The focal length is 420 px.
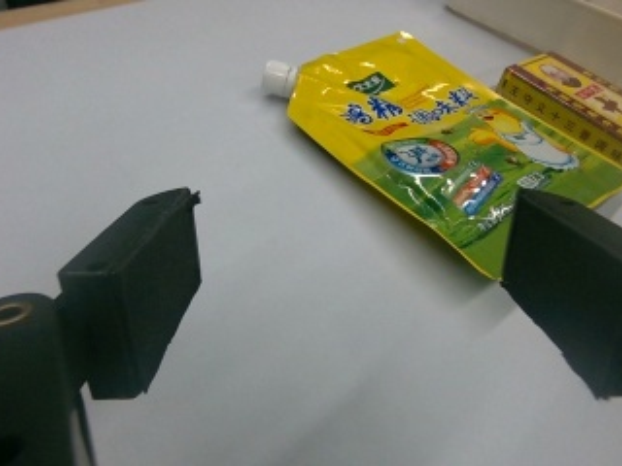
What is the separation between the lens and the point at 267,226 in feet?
0.696

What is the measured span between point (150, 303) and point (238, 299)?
105mm

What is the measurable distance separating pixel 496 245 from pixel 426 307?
0.140 ft

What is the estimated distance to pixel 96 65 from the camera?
11.52 inches

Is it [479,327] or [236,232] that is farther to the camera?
[236,232]

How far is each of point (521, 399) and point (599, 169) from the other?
0.152 m

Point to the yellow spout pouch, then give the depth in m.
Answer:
(442, 136), 0.245 m

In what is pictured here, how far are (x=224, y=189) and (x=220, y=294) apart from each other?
2.56 inches

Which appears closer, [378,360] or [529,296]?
[529,296]

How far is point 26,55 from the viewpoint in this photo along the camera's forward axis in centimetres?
29.3

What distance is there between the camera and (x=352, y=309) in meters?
0.186

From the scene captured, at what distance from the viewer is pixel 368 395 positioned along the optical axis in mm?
162

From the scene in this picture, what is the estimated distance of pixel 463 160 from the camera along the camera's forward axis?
0.224m

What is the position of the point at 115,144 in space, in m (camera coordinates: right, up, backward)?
(-0.110, 0.050, -0.242)

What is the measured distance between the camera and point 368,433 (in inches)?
5.99

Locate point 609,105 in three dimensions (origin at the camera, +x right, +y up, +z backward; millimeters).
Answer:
(202, 86, -276)

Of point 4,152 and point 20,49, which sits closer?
point 4,152

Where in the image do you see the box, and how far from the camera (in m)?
(601, 111), 0.271 m

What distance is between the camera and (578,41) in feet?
1.081
